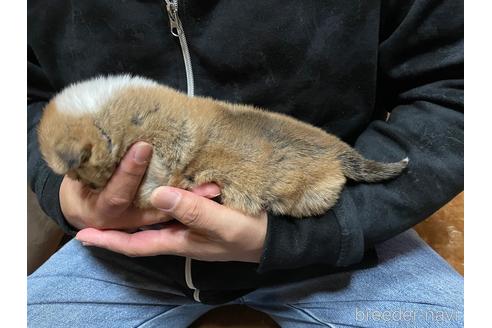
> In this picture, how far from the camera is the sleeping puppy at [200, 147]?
57.5 centimetres.
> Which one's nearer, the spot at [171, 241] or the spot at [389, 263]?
The spot at [171, 241].
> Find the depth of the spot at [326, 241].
63.3 centimetres.
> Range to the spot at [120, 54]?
68.9 centimetres.
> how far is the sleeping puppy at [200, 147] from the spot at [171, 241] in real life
10.3 centimetres.
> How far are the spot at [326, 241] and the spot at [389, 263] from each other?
12.2 centimetres.
